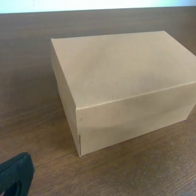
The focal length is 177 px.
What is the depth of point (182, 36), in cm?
56.5
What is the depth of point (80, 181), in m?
0.21
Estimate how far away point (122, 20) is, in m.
0.58
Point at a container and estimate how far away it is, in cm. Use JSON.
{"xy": [131, 81], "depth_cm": 20.0}
